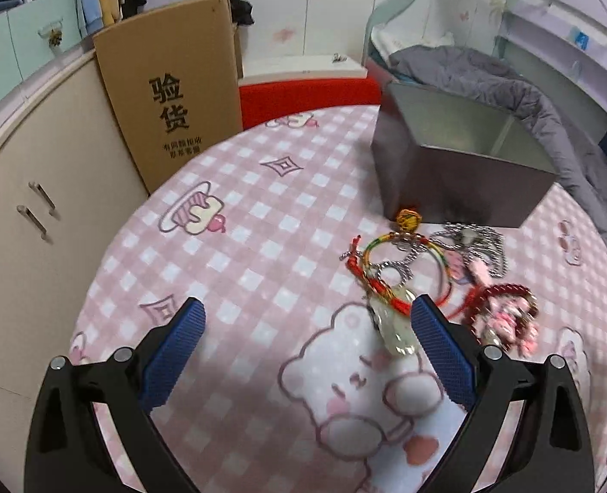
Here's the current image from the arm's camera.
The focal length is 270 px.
When you look at this photo, can you tell me which of the two, the spot at 191,286 or the spot at 215,201, is positioned farther away from the camera that took it? The spot at 215,201
Between the spot at 340,363 and the spot at 363,65, which is at greater depth? The spot at 363,65
Quick one: the spot at 492,32 nearer the lens than the spot at 450,221? No
distance camera the spot at 152,86 Approximately 62.8 cm
